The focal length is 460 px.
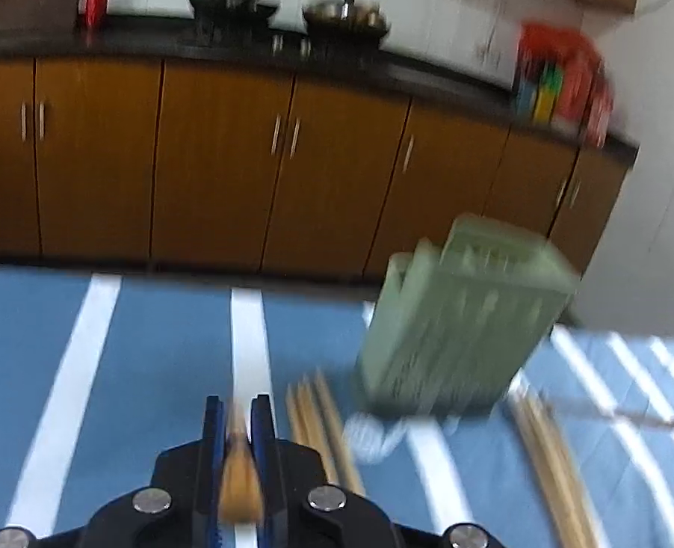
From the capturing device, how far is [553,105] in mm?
1842

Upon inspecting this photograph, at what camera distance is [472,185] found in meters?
1.600

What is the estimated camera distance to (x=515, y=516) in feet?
0.945

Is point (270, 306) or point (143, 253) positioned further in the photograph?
point (143, 253)

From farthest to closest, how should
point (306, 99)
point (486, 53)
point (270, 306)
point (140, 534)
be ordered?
point (486, 53) → point (306, 99) → point (270, 306) → point (140, 534)

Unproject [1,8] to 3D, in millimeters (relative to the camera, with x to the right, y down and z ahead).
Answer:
(-1203, -1071, 1193)

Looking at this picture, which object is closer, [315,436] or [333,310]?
[315,436]

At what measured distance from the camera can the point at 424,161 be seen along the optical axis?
59.08 inches

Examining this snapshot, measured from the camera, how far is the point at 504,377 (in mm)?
346

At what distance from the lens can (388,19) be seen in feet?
5.701

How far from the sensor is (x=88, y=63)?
1.048 m

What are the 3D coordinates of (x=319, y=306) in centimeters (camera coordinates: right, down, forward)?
(-1.7, 3.1, 44.5)

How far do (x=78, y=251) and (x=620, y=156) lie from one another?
2.205 metres

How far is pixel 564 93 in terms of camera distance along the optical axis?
176.0 centimetres

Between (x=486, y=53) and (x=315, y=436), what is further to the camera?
(x=486, y=53)

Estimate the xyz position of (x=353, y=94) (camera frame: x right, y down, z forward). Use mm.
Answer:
(66, -539, 1321)

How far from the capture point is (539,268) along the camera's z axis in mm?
331

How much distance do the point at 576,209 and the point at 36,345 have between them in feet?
6.545

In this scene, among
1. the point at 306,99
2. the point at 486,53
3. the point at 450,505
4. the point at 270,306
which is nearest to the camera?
the point at 450,505

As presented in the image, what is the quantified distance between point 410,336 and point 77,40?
1.366m

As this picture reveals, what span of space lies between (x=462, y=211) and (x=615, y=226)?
34.14 inches

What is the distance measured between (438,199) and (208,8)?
1001 millimetres

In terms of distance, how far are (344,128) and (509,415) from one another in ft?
3.761
